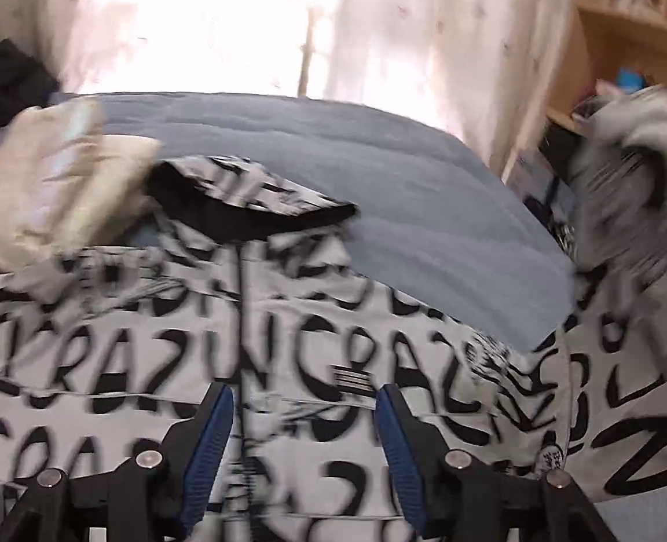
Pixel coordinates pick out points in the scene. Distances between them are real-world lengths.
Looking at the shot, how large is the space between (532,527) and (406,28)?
5.567ft

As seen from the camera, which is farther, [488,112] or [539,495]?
[488,112]

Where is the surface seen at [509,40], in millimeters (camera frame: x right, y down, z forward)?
(842, -1101, 1273)

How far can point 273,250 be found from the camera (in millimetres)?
524

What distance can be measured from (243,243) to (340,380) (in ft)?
0.815

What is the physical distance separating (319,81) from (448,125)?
638 mm

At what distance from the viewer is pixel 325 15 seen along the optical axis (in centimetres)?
125.2

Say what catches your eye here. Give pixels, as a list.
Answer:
- grey-blue bed (402, 172)

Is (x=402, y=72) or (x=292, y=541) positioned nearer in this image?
(x=292, y=541)

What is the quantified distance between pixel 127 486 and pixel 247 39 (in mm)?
1675

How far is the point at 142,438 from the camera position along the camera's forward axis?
25.6cm

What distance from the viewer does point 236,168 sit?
1.995 ft

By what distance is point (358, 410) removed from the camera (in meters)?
0.370

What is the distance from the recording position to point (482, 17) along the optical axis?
4.015 feet

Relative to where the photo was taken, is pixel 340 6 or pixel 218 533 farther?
pixel 340 6

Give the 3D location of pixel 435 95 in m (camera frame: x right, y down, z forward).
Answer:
(0.483, -0.825, 1.485)

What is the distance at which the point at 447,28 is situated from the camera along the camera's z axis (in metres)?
1.278

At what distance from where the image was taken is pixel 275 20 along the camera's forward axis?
1.256m
